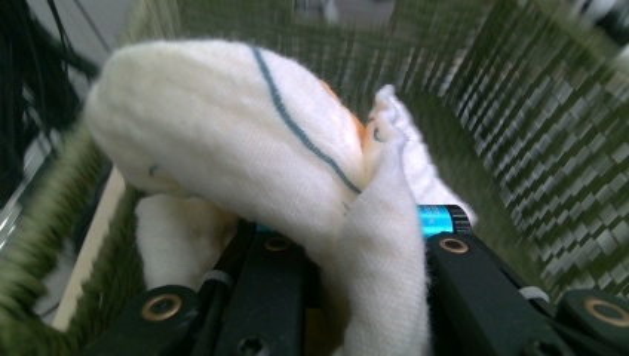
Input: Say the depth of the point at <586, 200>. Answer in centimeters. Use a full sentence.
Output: The estimated depth of the point at <586, 200> from the camera is 18.5cm.
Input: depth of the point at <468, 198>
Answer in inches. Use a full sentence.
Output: Seen from the camera, the point at <468, 198> lies at a depth of 9.8in.
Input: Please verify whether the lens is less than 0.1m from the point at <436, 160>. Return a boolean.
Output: false
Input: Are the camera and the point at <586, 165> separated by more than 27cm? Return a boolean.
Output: false
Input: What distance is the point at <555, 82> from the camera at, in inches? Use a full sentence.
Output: From where the picture was taken, the point at <555, 82> is about 8.1in away.
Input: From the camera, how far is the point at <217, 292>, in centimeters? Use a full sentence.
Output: The distance from the camera to the point at <217, 292> is 6.6cm.
